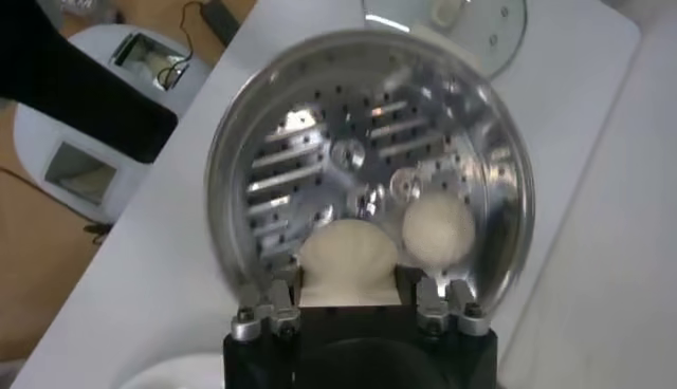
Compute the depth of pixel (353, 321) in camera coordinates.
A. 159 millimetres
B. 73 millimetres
A
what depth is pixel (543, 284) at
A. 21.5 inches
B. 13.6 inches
A
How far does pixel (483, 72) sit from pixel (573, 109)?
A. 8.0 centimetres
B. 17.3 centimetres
B
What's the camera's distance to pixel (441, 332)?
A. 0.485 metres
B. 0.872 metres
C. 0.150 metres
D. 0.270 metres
C
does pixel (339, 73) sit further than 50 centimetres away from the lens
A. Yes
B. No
B
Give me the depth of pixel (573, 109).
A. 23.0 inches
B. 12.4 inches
A
